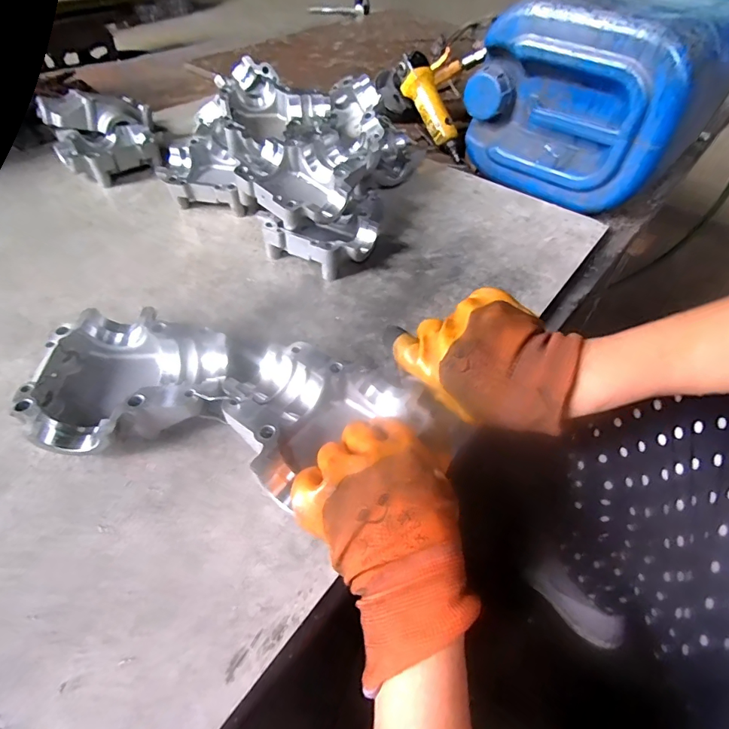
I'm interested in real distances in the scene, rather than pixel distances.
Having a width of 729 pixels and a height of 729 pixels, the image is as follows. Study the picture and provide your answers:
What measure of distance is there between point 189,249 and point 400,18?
128.5cm

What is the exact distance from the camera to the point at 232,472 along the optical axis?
0.339 m

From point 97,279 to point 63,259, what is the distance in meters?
0.067

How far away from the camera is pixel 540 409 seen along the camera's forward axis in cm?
29.9

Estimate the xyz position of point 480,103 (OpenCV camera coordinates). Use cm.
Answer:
(17.5, -39.2, 64.7)

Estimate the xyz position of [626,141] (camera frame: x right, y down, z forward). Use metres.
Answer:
(0.340, -0.288, 0.558)

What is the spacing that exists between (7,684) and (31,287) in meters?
0.395

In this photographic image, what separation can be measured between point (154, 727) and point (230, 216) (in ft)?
1.771

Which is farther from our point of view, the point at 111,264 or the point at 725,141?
the point at 725,141

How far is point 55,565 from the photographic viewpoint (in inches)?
11.47

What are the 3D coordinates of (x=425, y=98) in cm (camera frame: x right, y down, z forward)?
(10.5, -46.1, 74.7)

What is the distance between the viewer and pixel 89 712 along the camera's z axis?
243mm

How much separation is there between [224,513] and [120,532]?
72 millimetres

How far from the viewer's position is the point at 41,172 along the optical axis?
0.640 metres

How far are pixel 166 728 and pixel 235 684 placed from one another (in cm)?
4.0

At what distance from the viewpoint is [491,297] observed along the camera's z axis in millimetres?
331

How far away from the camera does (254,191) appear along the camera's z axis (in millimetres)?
499

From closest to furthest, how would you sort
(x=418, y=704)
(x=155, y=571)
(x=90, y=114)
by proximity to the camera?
(x=418, y=704) → (x=155, y=571) → (x=90, y=114)

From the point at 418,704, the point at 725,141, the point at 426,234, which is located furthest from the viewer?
the point at 725,141

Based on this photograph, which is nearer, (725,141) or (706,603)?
(706,603)

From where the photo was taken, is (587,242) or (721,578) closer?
(721,578)

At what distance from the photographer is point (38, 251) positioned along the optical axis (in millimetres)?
525

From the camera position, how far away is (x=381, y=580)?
250mm
